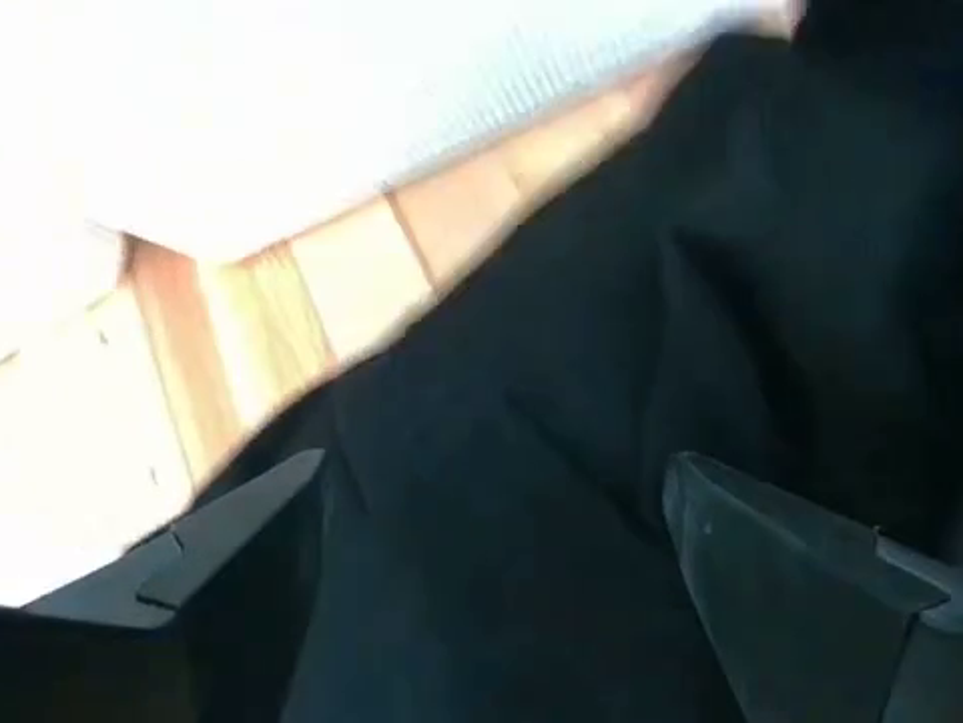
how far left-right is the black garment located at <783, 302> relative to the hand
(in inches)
About 3.4 inches to the right, I think.
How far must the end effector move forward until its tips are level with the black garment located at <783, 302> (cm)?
About 8.4 centimeters, forward only.
